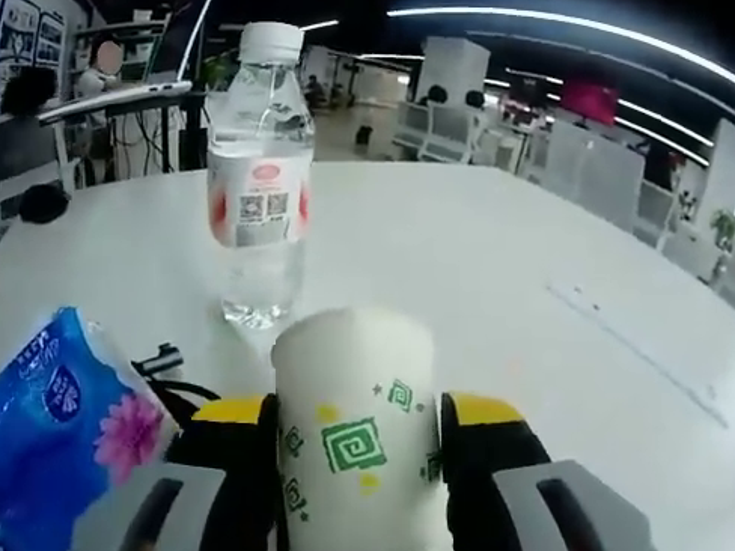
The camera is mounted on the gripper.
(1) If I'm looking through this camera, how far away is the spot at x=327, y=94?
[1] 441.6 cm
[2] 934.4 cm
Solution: [1]
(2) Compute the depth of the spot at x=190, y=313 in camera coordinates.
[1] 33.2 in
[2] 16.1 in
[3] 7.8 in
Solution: [3]
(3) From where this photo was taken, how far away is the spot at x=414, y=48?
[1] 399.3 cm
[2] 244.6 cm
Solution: [1]
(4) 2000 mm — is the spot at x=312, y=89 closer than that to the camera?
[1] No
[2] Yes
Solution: [1]
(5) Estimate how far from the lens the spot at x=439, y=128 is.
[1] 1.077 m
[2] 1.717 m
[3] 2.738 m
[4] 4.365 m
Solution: [3]
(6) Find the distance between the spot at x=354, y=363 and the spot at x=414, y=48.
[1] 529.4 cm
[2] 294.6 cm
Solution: [1]
